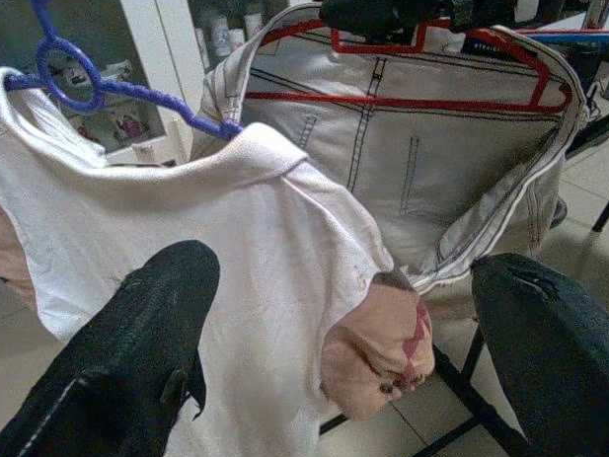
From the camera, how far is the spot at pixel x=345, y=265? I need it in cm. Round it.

24

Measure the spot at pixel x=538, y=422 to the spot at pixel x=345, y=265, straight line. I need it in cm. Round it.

17

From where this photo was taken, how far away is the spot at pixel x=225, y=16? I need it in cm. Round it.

98

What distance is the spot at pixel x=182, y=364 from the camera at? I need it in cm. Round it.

8

